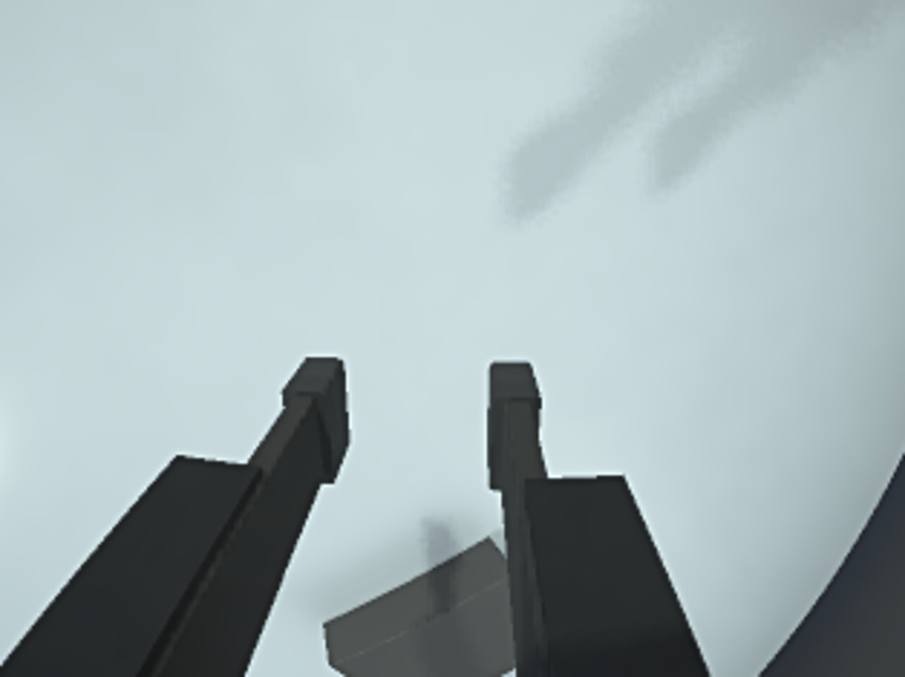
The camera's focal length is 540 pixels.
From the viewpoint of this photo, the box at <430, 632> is 19.4 centimetres away.
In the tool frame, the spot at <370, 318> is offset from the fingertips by 2.1 centimetres to the left, 0.3 centimetres up and 5.9 centimetres forward.
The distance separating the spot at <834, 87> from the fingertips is 26.1 centimetres.
